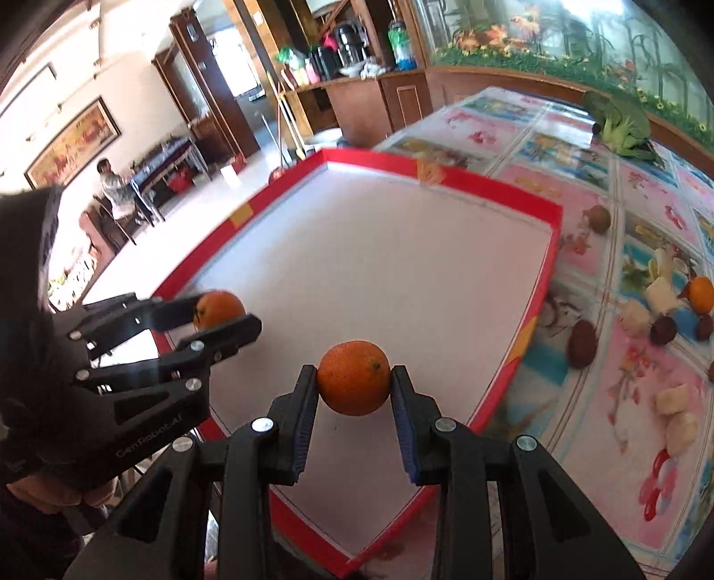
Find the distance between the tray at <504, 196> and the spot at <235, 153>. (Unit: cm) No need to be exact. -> 378 cm
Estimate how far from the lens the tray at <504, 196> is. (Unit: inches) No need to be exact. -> 7 in
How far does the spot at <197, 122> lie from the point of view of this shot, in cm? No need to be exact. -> 291 cm
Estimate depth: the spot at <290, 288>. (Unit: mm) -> 194 mm
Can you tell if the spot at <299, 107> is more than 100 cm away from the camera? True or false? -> true
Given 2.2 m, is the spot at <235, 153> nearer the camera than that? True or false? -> false
